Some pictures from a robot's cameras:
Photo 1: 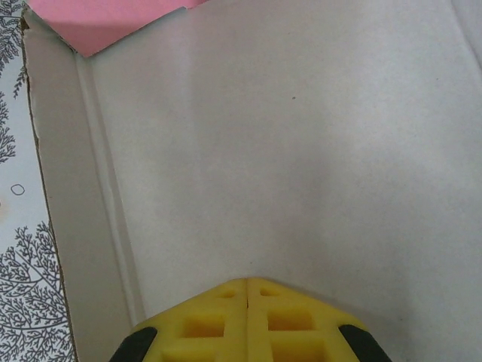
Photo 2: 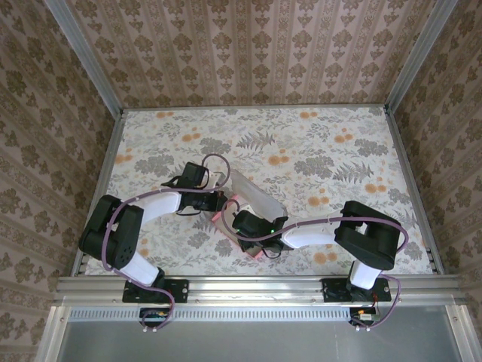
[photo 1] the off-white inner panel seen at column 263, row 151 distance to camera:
10.0 cm
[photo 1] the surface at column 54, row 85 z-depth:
10.5 cm
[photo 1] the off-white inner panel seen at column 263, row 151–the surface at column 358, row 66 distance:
4.2 cm
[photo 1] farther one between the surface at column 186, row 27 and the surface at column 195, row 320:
the surface at column 186, row 27
